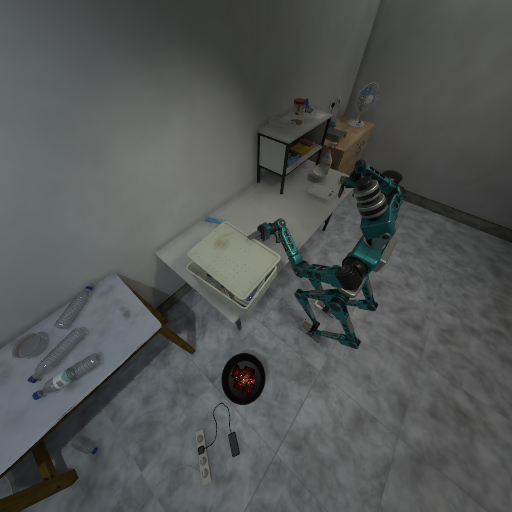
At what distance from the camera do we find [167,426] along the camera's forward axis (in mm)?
1331

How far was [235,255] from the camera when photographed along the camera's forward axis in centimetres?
101.2

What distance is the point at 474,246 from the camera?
7.572ft

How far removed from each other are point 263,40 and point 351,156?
1597 mm

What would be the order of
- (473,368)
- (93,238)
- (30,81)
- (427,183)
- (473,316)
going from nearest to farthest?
(30,81) → (93,238) → (473,368) → (473,316) → (427,183)

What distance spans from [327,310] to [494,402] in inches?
51.57

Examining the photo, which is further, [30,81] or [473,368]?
[473,368]

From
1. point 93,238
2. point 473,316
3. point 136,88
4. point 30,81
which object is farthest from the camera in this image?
point 473,316

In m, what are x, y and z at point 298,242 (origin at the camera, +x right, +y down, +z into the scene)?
(0.311, -0.099, 1.404)

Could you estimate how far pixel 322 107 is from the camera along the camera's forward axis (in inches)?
81.92

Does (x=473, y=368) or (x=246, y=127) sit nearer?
(x=246, y=127)

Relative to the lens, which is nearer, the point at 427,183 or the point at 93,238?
the point at 93,238

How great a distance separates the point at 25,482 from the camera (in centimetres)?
117.4

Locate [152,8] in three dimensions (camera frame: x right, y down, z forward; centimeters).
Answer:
(-38.8, -92.9, 72.1)

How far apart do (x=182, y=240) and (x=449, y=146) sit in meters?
3.062

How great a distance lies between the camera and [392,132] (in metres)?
2.424

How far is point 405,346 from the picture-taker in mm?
1648

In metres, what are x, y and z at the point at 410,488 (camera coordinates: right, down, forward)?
(0.945, 1.423, 1.176)

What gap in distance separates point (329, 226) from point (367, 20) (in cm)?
201.4

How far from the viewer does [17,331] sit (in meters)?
0.937

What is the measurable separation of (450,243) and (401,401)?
1.995 metres

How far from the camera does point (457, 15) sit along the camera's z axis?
5.472 feet

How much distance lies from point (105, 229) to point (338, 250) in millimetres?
2153
